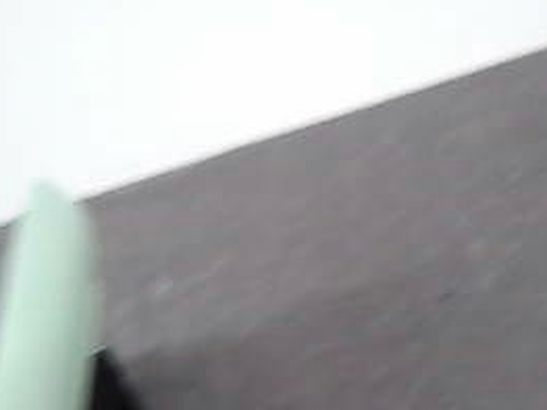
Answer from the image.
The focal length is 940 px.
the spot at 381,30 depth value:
73.8 cm
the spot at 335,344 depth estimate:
50.4 cm
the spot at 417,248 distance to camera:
55.9 cm
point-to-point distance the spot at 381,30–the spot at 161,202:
21.8 cm
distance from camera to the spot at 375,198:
62.8 cm
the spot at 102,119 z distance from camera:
76.9 cm
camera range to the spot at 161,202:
73.1 cm
